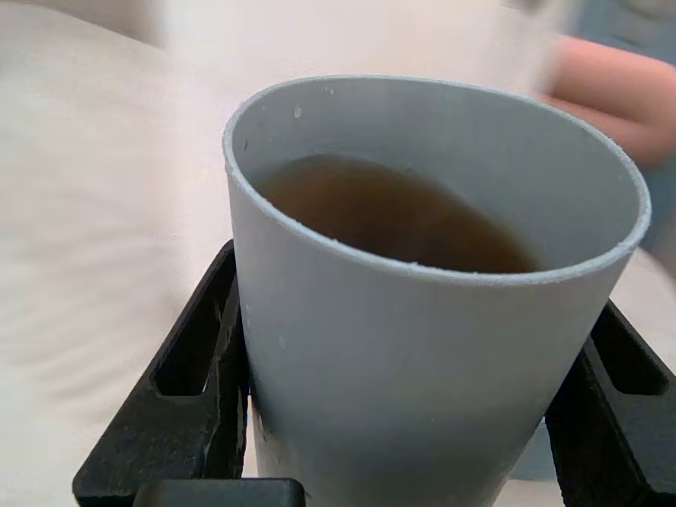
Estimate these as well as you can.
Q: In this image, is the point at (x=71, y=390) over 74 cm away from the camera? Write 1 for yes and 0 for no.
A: 0
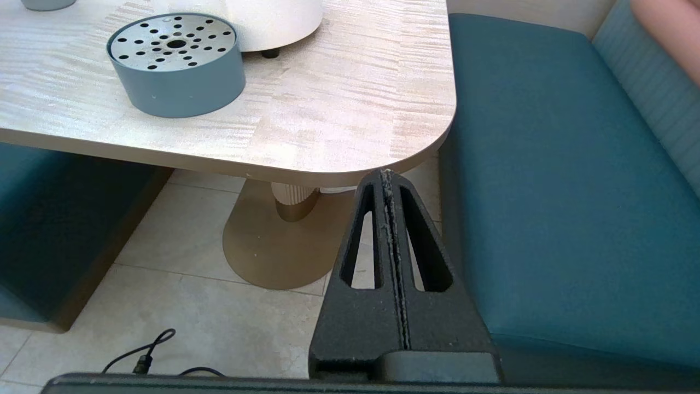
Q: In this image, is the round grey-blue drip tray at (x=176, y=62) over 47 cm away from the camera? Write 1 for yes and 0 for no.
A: 0
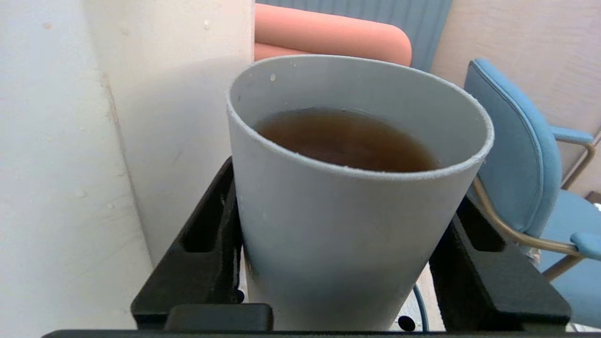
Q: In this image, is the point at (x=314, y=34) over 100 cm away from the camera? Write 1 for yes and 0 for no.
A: 0
